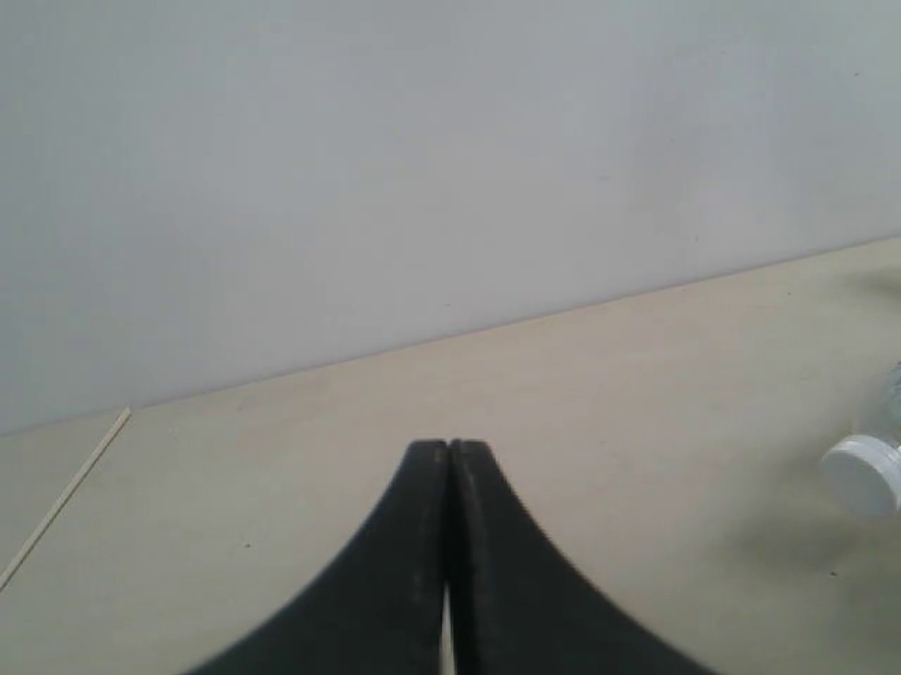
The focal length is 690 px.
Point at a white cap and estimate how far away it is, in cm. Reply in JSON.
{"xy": [862, 470], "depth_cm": 30.9}
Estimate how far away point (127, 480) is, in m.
0.594
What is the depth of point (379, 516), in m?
0.089
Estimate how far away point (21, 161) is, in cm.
59.3
